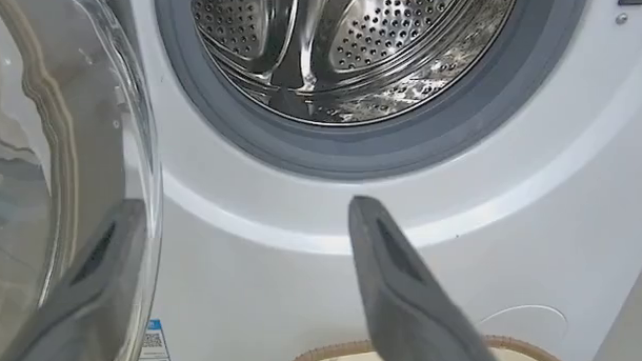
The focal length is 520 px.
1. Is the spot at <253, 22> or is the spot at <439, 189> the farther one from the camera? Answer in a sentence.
When the spot at <253, 22> and the spot at <439, 189> are compared by camera distance, the farther is the spot at <253, 22>.
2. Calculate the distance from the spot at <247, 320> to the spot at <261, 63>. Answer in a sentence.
Taking depth into account, the spot at <247, 320> and the spot at <261, 63> are 429 millimeters apart.
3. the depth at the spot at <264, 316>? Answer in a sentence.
The distance from the camera to the spot at <264, 316> is 587 millimeters.
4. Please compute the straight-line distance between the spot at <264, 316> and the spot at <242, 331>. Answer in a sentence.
Measured in 3D, the distance from the spot at <264, 316> to the spot at <242, 331> is 38 millimeters.
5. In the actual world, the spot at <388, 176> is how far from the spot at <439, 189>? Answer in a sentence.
A string stretched from the spot at <388, 176> to the spot at <439, 189> would measure 53 millimeters.
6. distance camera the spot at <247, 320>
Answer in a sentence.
From where the picture was taken, the spot at <247, 320> is about 589 millimeters away.
